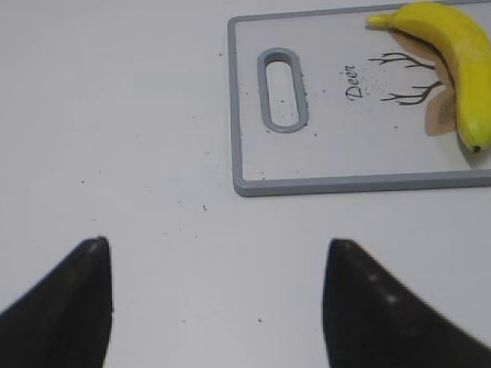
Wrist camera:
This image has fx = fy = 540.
The arm's lateral step to align the jaws with the banana is 21cm right.
The axial distance from the jaws to the banana is 36cm.
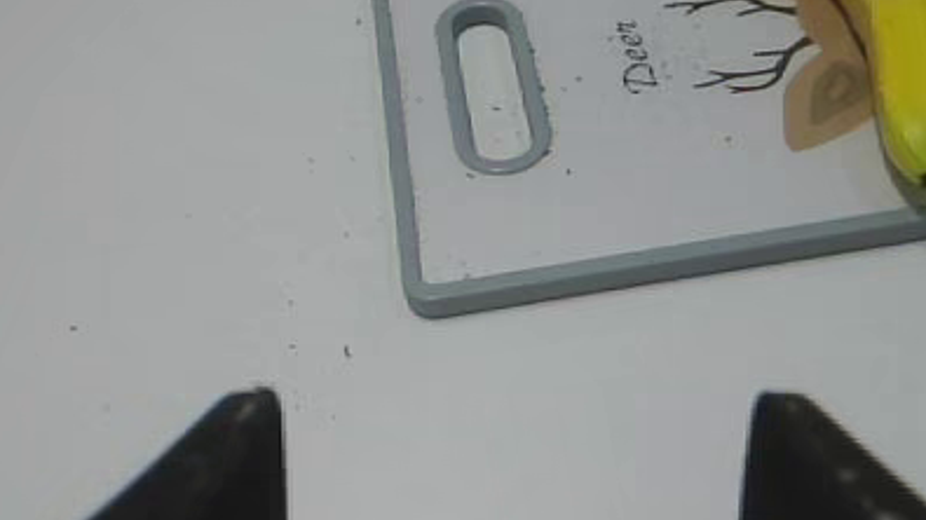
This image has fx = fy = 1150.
The arm's lateral step to align the jaws with the board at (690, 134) is 8cm right.
The axial distance from the jaws to the board is 34cm.
